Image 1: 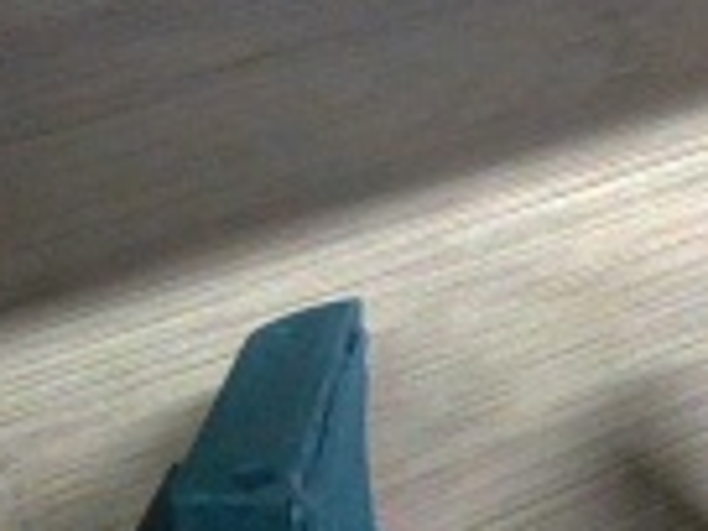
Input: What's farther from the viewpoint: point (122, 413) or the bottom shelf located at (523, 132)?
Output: the bottom shelf located at (523, 132)
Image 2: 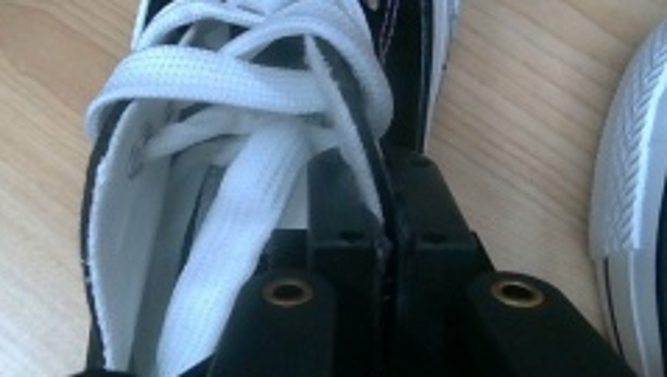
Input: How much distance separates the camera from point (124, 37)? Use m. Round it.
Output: approx. 0.20 meters
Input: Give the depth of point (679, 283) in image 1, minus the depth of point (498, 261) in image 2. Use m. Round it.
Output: -0.05 meters
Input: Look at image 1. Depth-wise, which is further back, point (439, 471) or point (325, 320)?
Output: point (439, 471)
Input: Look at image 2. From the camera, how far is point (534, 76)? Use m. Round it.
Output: approx. 0.20 meters
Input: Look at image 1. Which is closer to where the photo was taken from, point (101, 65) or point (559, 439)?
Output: point (559, 439)
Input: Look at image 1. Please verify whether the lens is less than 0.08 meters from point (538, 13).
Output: no
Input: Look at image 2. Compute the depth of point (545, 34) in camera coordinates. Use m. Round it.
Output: approx. 0.20 meters
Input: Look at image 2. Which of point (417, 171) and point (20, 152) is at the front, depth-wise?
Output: point (417, 171)
